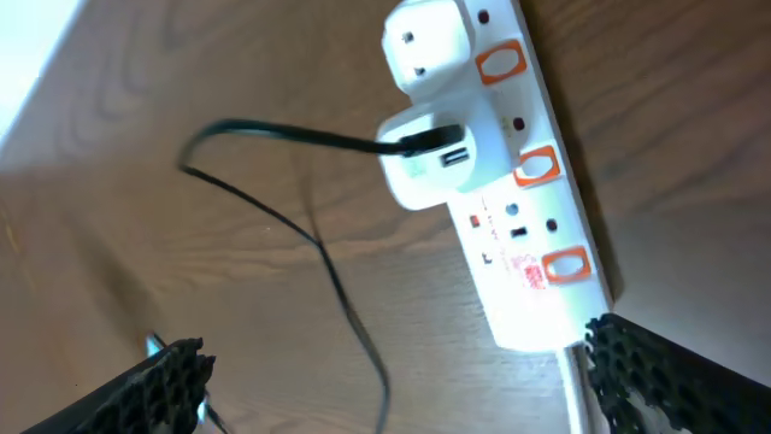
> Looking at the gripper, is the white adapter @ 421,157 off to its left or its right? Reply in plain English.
Relative to the gripper, the white adapter @ 421,157 is on the right.
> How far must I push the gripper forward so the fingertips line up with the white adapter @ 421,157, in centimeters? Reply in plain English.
Along where the gripper points, the separation between its tips and the white adapter @ 421,157 is 11.6cm.
